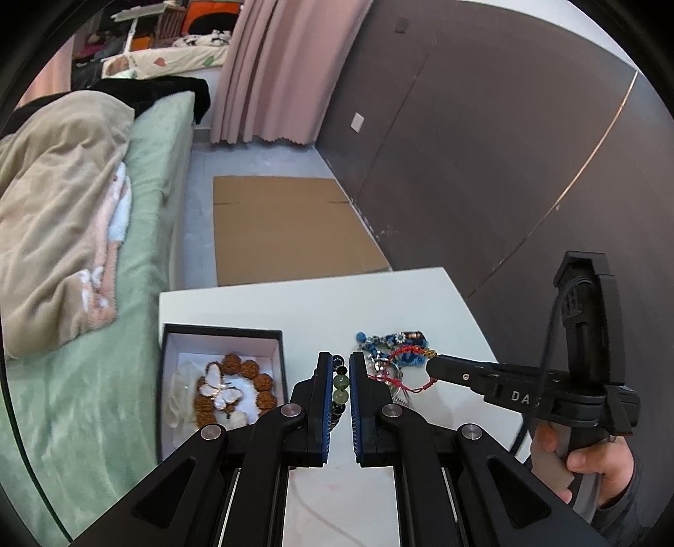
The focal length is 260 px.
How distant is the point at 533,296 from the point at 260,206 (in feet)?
3.514

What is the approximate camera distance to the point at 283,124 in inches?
51.78

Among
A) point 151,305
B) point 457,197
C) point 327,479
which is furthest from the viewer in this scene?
point 457,197

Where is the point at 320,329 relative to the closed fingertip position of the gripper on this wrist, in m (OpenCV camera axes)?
(-0.021, 0.008, 0.164)

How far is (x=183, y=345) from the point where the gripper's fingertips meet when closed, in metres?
0.160

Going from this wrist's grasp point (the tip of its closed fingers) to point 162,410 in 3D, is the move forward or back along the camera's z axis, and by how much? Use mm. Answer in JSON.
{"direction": "forward", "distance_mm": 19}

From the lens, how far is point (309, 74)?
1.055m

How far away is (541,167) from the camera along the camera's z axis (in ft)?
1.522

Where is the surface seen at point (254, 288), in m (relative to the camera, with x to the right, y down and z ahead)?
(-0.099, -0.004, 0.295)

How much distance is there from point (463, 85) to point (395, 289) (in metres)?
0.803

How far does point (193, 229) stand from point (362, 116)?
962mm

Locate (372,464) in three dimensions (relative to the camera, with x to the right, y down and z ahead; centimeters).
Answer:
(1.0, 5.1, 6.4)

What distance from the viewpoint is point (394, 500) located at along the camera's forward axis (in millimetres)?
197

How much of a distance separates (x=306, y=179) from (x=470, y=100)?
3.028ft

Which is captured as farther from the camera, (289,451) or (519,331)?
(519,331)

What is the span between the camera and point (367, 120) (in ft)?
3.487

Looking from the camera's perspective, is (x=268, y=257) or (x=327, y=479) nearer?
(x=327, y=479)

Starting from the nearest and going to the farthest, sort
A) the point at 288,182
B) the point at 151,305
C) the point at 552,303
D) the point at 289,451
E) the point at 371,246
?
the point at 289,451
the point at 151,305
the point at 552,303
the point at 371,246
the point at 288,182

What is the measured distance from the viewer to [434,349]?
330 millimetres

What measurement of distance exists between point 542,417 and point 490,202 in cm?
71.7

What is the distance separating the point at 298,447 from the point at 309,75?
5.267 feet

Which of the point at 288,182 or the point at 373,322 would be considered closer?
the point at 373,322

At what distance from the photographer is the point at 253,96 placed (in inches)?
41.39

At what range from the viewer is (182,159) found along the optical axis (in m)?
0.632

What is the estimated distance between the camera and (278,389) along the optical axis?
0.205 meters

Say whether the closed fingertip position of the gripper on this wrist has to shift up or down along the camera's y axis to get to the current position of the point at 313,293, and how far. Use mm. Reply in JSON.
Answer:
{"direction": "up", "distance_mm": 33}

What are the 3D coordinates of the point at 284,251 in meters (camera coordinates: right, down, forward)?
(-0.203, -0.153, 0.946)
